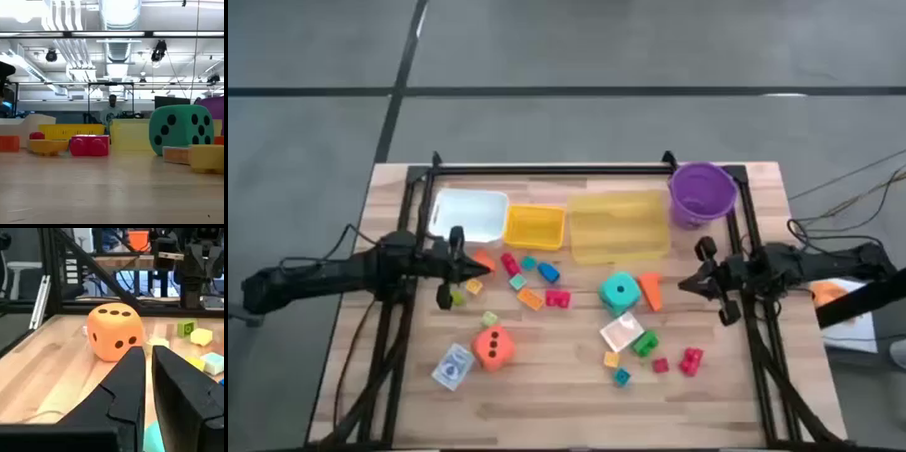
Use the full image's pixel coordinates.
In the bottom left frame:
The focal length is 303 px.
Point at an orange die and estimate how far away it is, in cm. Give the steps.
Pixel: (113, 330)
Edge pixels: (90, 344), (137, 313)
Apparent size = √((137 - 90)² + (344 - 313)²) = 56 px
Physical size ≈ 10.0 cm
Depth = focal length × physical size / apparent size = 303 × 10.0 / 56 = 54.1 cm
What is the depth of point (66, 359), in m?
0.547
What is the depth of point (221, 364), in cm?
47.4
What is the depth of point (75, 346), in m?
0.601
